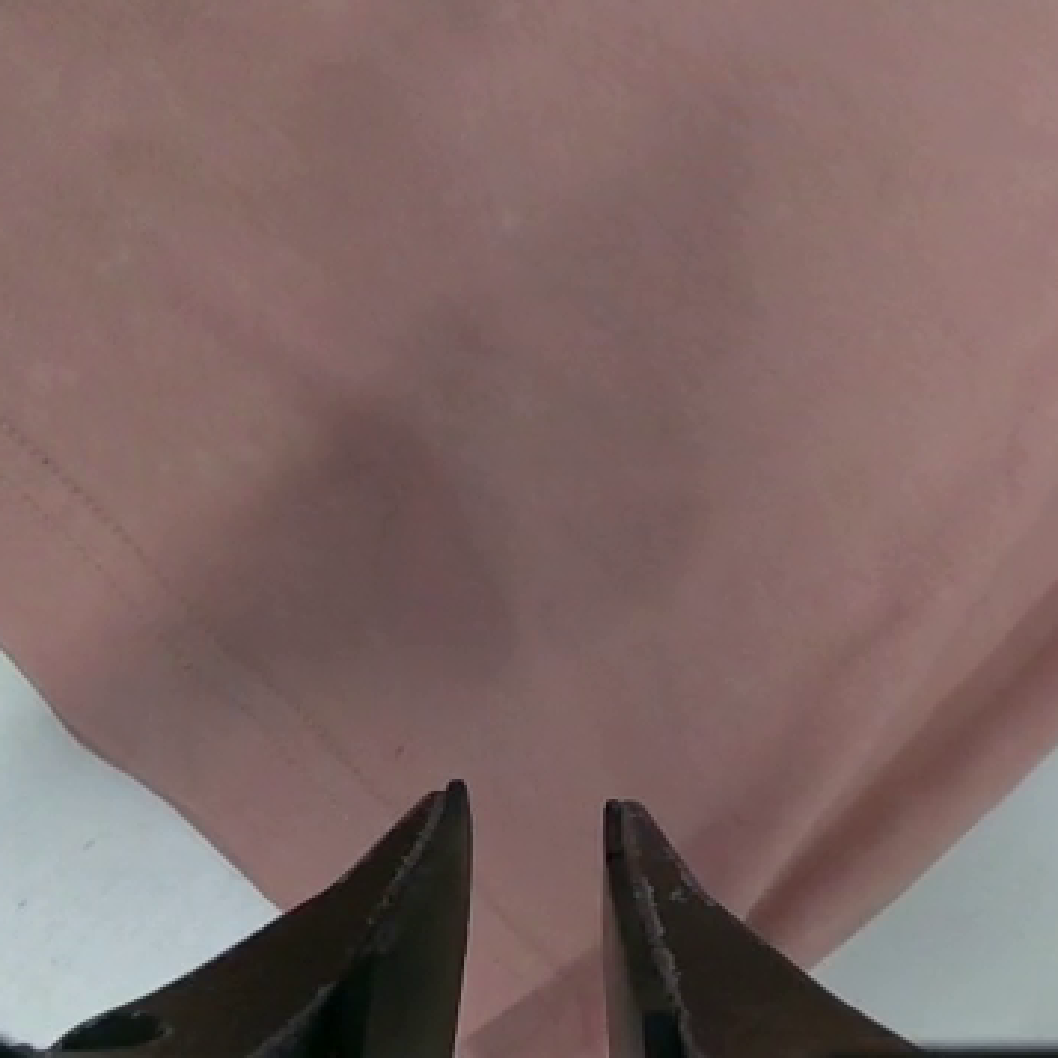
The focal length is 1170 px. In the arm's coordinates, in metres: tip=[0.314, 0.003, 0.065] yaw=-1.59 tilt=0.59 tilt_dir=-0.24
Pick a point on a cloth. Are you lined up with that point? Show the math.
Cloth: pixel (708, 393)
Spot straight below the gripper: (504, 687)
Offset right in the picture: about 0.034 m
Offset up in the picture: about 0.050 m
Picture right, in the arm's axes = (cos(yaw), sin(yaw)) = (cos(-1.59), sin(-1.59)) = (-0.019, -1.000)
Picture up, in the arm's axes = (-sin(yaw), cos(yaw)) = (1.000, -0.019)
Move = offset right * picture right + offset up * picture up = 0.034 * (-0.019, -1.000) + 0.050 * (1.000, -0.019) = (0.049, -0.035) m
Goal = tip + move = (0.314, 0.003) + (0.049, -0.035) = (0.363, -0.032) m
Distance to move = sqrt(0.049^2 + (-0.035)^2) = 0.060 m
Lined up (within 0.02 m)? 0.060 >= 0.02, so no
